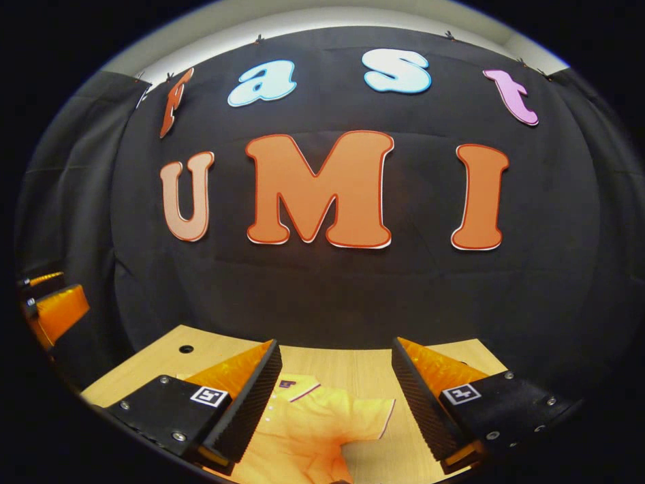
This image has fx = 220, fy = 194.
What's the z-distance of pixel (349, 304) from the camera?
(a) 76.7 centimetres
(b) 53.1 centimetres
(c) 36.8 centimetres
b
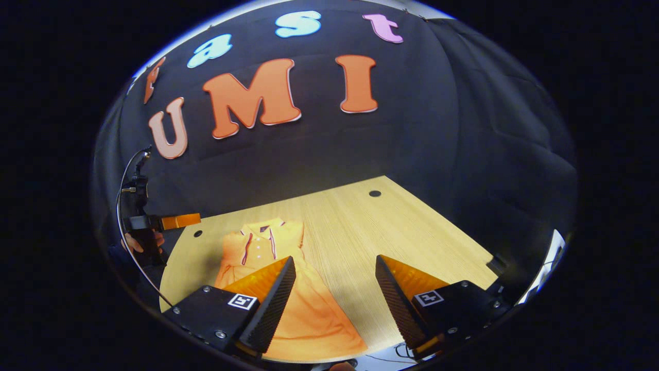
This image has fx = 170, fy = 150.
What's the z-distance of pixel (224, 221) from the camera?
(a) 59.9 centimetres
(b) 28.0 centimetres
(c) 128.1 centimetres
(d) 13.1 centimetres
a
